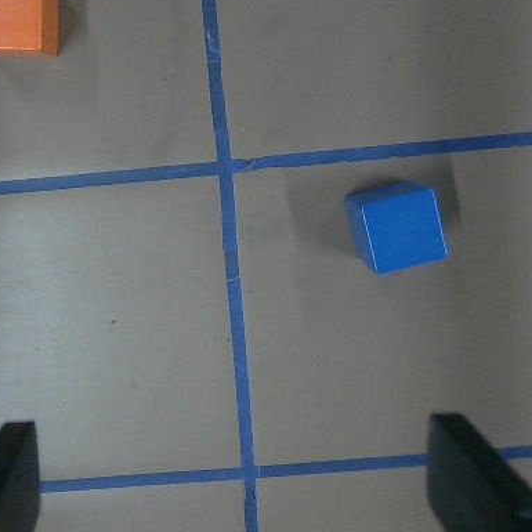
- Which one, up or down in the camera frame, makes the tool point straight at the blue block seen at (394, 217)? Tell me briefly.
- Up, in the image.
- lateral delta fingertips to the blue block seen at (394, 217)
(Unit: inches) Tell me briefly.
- Just about 5.0 inches right.
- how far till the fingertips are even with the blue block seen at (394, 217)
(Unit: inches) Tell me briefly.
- The blue block seen at (394, 217) is 10.4 inches ahead.
